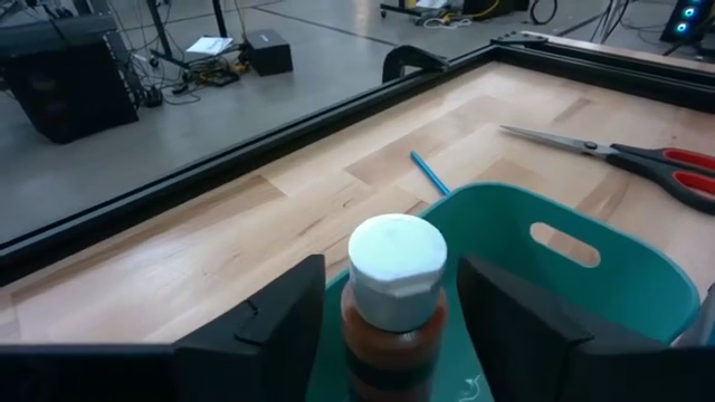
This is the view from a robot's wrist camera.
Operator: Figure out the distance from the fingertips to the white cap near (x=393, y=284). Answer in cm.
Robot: 2.0 centimetres
